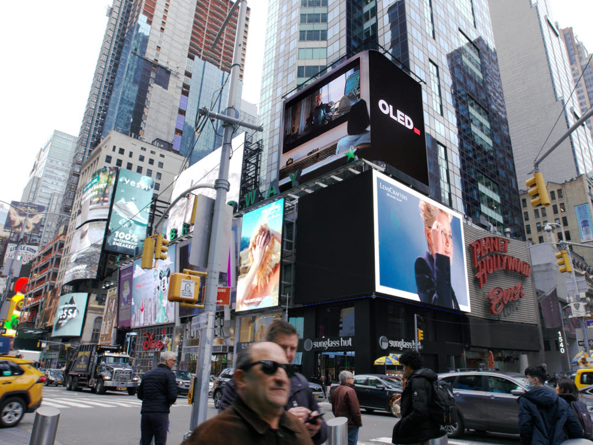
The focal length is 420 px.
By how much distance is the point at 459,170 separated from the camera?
180 feet

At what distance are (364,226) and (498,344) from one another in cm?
1879

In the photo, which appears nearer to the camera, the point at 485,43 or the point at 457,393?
the point at 457,393

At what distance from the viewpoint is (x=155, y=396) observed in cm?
627

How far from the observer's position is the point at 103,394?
79.4ft

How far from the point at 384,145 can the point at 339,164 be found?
4.20m

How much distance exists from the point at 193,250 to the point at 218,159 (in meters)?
46.8

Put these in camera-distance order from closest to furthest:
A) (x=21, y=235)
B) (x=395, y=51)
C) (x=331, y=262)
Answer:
(x=21, y=235) → (x=331, y=262) → (x=395, y=51)

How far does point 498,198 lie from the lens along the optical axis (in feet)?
205

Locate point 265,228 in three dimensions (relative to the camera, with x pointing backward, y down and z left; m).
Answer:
(-36.93, 0.56, 2.72)

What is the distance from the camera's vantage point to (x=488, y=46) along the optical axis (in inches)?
2977

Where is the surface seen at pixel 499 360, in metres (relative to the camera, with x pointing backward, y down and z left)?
(-39.84, 13.12, -19.32)

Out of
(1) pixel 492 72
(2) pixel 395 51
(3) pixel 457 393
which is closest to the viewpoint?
(3) pixel 457 393

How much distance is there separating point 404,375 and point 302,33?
6501 cm

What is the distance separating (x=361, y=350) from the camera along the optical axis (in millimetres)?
28647

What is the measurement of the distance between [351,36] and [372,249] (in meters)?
39.3

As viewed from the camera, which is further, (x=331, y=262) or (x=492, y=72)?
(x=492, y=72)

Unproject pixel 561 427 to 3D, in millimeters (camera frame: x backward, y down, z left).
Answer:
(-4762, 2336, -3009)

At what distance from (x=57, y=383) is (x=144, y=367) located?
20.3m

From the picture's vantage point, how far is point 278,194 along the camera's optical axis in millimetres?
39810

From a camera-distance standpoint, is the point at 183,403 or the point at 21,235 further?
the point at 21,235

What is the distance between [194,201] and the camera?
8.72 meters

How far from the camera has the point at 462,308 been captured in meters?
35.5
